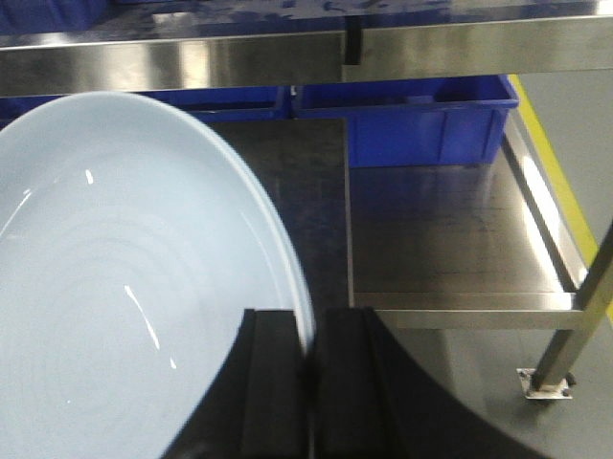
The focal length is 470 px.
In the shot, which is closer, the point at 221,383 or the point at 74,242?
the point at 221,383

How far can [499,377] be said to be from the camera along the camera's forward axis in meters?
1.15

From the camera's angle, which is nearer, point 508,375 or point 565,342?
point 565,342

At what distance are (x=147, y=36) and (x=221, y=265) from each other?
1.468ft

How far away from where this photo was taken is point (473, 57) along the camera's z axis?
1.659 feet

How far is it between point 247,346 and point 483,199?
1.04m

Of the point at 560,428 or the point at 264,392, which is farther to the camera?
the point at 560,428

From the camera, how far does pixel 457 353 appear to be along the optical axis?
3.951 ft

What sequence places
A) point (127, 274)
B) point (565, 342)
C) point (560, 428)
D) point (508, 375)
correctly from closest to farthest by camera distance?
1. point (127, 274)
2. point (565, 342)
3. point (560, 428)
4. point (508, 375)

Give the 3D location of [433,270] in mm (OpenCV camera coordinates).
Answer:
(248, 111, 922)

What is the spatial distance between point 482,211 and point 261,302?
973mm

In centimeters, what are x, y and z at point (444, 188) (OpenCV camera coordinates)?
(32.2, -5.6, 110.0)

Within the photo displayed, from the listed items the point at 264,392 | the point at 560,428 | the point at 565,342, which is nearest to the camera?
the point at 264,392

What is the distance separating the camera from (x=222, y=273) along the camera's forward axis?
0.503 feet

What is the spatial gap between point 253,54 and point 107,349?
41.3 centimetres

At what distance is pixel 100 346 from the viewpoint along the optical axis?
16.5cm

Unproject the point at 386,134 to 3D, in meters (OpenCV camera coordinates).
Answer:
(0.188, -0.182, 1.099)

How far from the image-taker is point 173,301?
0.525ft

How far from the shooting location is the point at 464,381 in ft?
3.77

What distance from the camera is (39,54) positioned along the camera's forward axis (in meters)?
0.53

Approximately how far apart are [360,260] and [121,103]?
2.729ft

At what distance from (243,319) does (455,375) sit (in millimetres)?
1179

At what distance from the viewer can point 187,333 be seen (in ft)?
0.51
